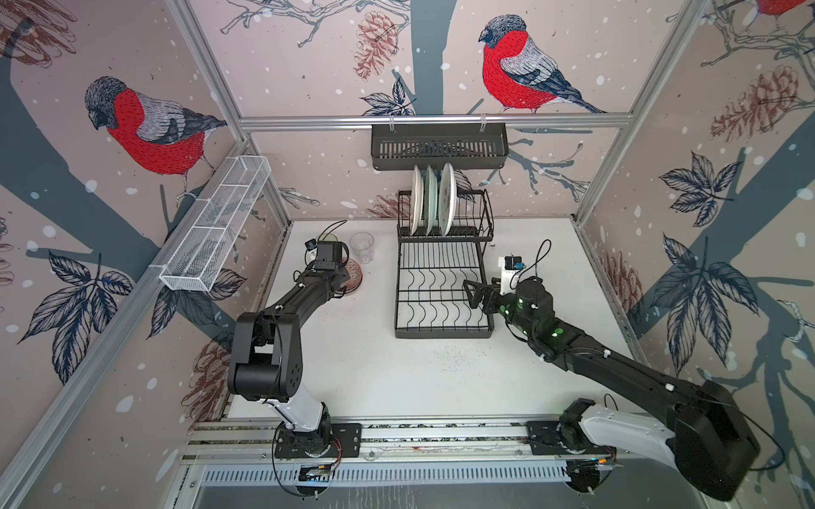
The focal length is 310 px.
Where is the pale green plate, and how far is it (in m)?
(430, 189), 0.780 m
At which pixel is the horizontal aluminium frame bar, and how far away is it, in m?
(245, 122), 0.944 m
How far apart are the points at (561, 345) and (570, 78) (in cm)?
74.5
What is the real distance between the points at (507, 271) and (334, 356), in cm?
54.2
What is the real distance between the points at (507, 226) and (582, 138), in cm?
39.8
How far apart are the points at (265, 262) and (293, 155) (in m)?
0.410
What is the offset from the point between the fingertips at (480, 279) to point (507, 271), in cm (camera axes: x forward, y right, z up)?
-10.3, 4.3, 3.0
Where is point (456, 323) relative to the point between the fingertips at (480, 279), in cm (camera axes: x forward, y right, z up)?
10.6, -4.8, -14.2
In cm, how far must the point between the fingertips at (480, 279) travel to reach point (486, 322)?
18.8
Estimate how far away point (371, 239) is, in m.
1.067
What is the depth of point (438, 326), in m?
0.934
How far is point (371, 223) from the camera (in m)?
1.255
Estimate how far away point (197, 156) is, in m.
0.804
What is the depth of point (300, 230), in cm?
122.2
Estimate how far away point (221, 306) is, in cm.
88.8
